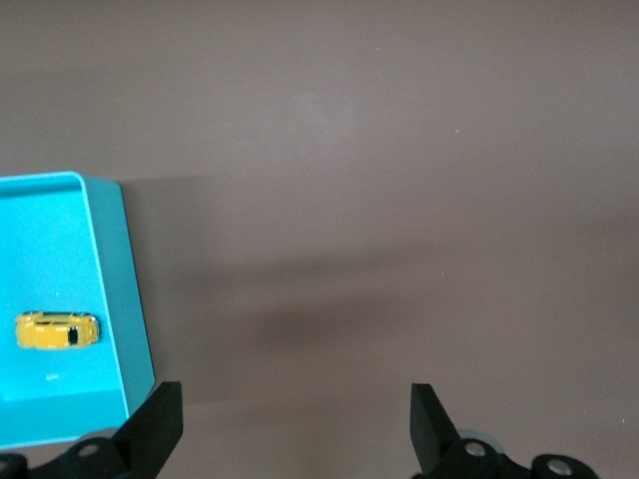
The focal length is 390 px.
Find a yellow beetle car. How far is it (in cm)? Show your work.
Position in the image: (41, 329)
Edges: (57, 312), (57, 348)
Span in the image = 348 − 312 = 36 px
Actual span ≈ 5.0 cm
Depth = focal length × actual span / span in the image = 390 × 5.0 / 36 = 54.2 cm
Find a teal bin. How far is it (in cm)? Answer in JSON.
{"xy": [65, 246], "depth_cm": 53.4}
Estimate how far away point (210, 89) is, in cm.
50.6
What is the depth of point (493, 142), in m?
0.530
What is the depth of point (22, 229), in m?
0.528
